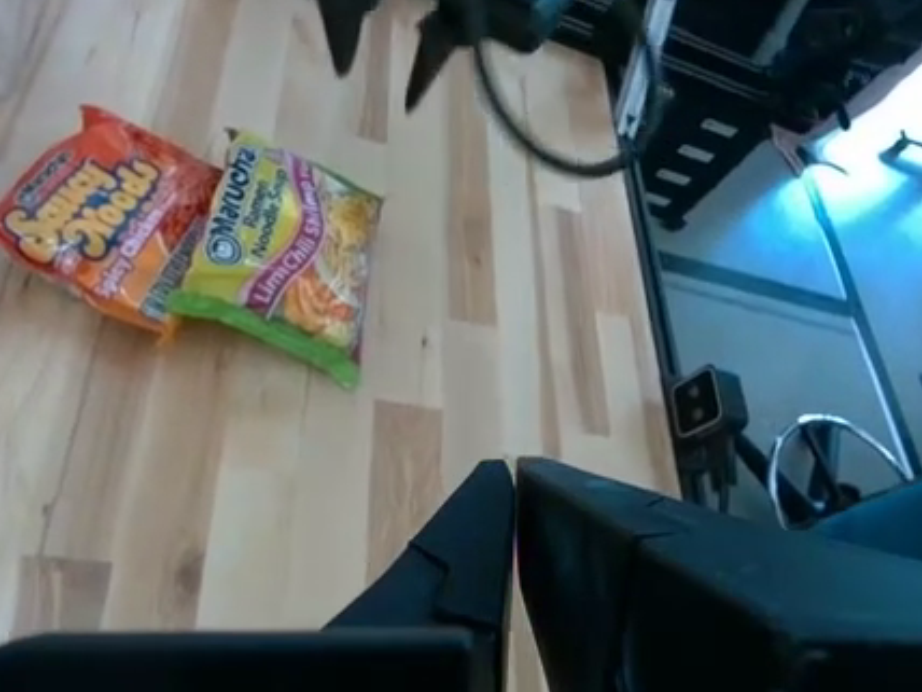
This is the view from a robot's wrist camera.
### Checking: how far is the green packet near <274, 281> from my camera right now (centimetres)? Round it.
41 cm

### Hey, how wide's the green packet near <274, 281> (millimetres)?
101 mm

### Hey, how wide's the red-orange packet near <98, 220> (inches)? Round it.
4 in

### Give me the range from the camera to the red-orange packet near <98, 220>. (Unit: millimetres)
384 mm

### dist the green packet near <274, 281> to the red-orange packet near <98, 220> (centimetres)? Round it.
10 cm

